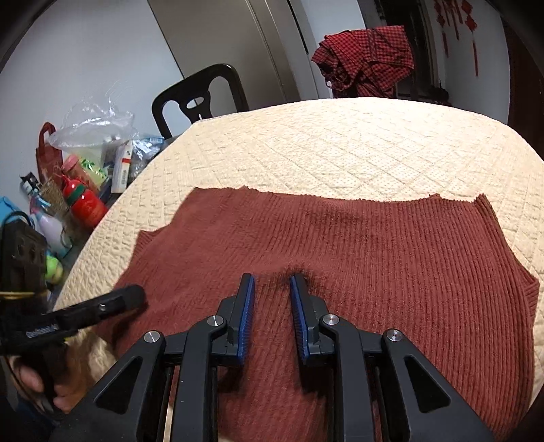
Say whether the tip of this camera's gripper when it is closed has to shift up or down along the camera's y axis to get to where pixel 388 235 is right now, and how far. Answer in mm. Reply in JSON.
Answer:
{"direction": "up", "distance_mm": 31}

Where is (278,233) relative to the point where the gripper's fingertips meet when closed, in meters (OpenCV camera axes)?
(0.005, -0.033, 0.036)

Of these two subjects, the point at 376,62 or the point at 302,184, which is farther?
the point at 376,62

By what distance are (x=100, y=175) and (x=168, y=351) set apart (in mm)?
780

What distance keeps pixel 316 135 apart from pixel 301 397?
12.30 inches

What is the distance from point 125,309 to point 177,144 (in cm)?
49.8

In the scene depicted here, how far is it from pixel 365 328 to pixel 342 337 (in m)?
0.043

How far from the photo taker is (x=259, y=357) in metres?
0.098

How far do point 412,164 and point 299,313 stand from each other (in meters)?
0.209

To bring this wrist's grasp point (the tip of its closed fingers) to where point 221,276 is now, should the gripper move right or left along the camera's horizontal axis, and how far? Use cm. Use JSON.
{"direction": "left", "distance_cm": 3.7}

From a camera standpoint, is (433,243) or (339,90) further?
(339,90)

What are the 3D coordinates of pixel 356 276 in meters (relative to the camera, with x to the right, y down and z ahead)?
(0.053, 0.030, 0.121)

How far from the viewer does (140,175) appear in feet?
1.467

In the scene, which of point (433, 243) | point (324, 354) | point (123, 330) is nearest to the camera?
point (324, 354)

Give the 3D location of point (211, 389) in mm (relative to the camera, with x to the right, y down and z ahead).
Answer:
(-18, 48, 47)

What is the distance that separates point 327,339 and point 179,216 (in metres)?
0.195

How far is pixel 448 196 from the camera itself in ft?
0.475

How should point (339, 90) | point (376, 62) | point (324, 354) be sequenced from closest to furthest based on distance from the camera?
point (324, 354), point (376, 62), point (339, 90)

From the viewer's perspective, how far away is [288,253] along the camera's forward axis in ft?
0.490

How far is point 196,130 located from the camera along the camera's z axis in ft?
1.755

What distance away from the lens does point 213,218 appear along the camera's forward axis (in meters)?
0.198

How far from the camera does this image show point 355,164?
214 millimetres

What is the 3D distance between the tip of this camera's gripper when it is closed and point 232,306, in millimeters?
44

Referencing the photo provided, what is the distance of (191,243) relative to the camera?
0.179 m

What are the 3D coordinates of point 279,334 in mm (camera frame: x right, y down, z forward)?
(5, 59, 106)

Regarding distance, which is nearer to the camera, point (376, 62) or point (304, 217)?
point (304, 217)

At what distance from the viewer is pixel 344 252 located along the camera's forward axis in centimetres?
13.5
